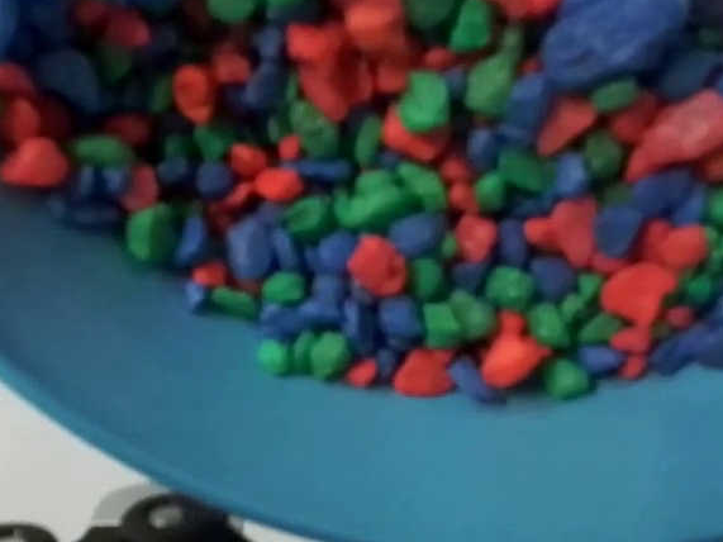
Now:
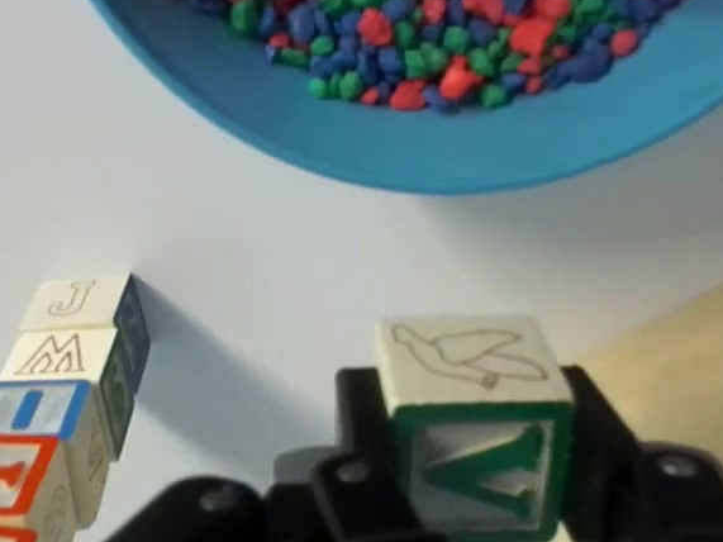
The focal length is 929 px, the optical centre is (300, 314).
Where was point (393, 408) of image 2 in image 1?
moved
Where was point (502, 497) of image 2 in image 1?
moved
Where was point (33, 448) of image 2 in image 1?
out of view
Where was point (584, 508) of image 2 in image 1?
on the gripper
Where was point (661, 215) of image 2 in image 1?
out of view
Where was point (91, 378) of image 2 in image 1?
out of view
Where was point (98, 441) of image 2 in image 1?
out of view
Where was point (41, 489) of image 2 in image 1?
out of view
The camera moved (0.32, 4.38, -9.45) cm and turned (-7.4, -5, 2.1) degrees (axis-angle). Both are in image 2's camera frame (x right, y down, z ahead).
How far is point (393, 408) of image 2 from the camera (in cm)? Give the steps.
In image 1: it moved, so can't triangulate
Depth: about 14.7 cm
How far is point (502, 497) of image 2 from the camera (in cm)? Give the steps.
In image 1: it moved, so can't triangulate
Depth: about 15.4 cm
